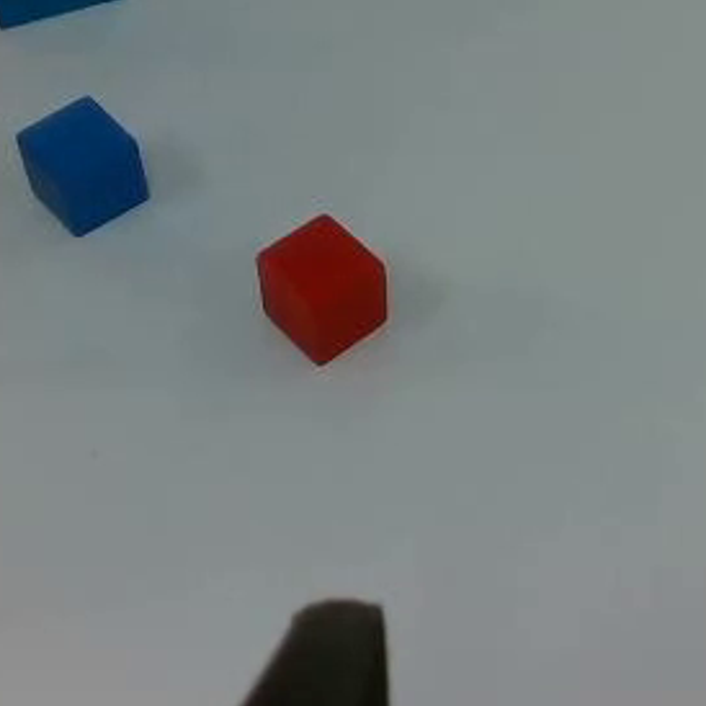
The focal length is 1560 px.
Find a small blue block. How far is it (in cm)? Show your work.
Position in the image: (81, 158)
Endpoints: (54, 111), (113, 217)
Apparent span = √((113 − 54)² + (217 − 111)²) = 121 px
Actual span ≈ 4.0 cm
Distance from the camera = focal length × actual span ÷ apparent span = 1560 × 4.0 ÷ 121 = 51.6 cm
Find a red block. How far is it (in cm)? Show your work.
Position in the image: (320, 276)
Endpoints: (279, 242), (369, 331)
Apparent span = √((369 − 279)² + (331 − 242)²) = 127 px
Actual span ≈ 4.0 cm
Distance from the camera = focal length × actual span ÷ apparent span = 1560 × 4.0 ÷ 127 = 49.1 cm
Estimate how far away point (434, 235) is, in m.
0.521
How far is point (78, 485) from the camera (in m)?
0.462
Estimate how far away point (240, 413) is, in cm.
47.6
